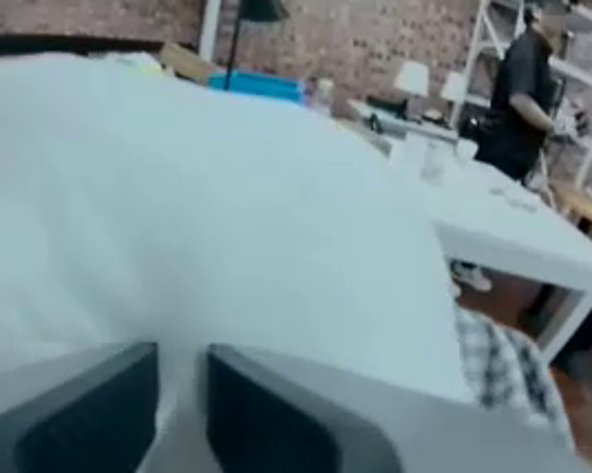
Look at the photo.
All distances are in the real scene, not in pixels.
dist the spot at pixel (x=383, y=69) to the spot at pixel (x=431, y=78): 1.4 feet
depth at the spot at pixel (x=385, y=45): 8.2 feet
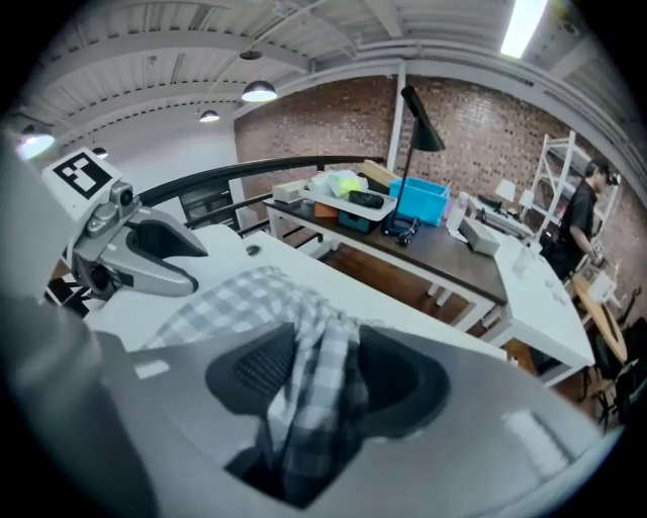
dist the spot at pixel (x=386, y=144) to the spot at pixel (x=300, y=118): 6.7 feet
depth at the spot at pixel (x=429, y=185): 2.8 feet
